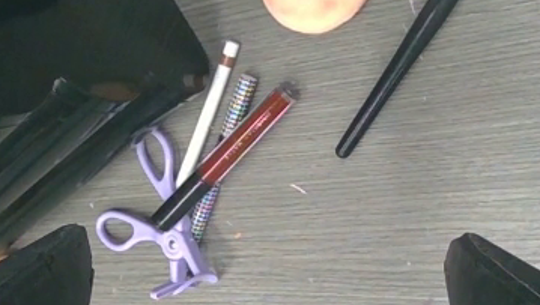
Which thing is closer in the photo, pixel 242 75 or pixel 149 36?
pixel 149 36

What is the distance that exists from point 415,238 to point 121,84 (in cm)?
16.2

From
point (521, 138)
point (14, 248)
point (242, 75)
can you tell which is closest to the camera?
point (521, 138)

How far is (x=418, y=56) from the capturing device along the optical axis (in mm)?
314

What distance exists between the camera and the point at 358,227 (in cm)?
34.0

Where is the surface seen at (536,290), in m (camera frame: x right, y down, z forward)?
(0.043, 0.022, 0.103)

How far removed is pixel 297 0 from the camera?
0.32m

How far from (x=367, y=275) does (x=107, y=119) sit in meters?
0.15

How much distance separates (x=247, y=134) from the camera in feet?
1.13

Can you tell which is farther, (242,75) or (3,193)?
(242,75)

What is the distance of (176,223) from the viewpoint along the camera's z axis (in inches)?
14.31

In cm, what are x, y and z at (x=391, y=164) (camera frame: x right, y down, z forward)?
(6.2, 0.6, 32.8)

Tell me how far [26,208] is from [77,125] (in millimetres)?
102

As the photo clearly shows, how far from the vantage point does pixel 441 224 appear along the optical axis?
12.66 inches

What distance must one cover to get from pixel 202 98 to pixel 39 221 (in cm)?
15.1

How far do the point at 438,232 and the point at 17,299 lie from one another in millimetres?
250

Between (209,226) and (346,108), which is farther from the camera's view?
(209,226)

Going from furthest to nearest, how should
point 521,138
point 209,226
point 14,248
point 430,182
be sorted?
point 14,248, point 209,226, point 430,182, point 521,138

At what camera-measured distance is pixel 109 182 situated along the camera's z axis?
40.6cm

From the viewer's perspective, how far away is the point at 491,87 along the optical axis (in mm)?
303

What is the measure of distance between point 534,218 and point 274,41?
6.20 inches

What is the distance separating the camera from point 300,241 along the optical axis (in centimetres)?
35.6

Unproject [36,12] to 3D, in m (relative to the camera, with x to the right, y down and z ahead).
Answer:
(-0.093, -0.056, 0.262)
